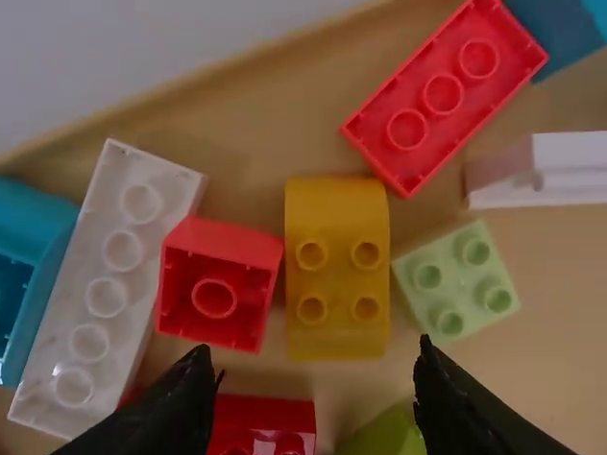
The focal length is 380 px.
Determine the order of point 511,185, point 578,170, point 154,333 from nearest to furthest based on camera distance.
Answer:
point 578,170 → point 511,185 → point 154,333

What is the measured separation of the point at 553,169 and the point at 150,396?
0.103 metres

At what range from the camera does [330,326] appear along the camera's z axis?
11.3cm

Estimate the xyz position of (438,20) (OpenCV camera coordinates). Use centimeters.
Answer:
(4.7, -7.2, 12.9)

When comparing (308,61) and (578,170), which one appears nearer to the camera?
(578,170)

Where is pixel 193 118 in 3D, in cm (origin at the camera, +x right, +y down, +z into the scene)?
(-3.8, -3.8, 13.1)

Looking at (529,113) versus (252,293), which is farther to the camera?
(529,113)

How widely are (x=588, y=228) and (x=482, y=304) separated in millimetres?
60

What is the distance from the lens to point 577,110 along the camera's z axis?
0.433 feet

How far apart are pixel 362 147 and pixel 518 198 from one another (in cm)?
5.8

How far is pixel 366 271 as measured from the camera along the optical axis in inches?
4.38

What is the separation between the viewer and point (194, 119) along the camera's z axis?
0.430ft

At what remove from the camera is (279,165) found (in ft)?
0.434

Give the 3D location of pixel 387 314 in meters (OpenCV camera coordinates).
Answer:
(0.025, 0.026, 0.112)

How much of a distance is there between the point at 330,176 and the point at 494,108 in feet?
0.186

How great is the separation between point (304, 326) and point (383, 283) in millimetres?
27

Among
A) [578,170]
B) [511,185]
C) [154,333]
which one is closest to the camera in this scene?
[578,170]

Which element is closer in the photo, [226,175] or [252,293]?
[252,293]

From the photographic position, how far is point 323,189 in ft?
0.387

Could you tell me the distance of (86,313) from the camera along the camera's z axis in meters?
0.122

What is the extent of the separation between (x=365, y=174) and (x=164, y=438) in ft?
0.324

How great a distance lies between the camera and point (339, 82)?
0.429 ft

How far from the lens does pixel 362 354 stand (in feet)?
0.381
